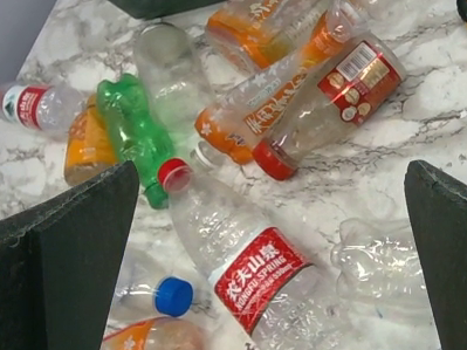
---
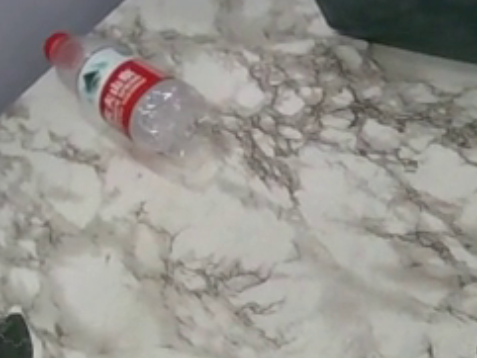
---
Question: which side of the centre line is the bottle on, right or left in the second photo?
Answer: left

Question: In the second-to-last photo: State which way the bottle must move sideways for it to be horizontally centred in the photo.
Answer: left

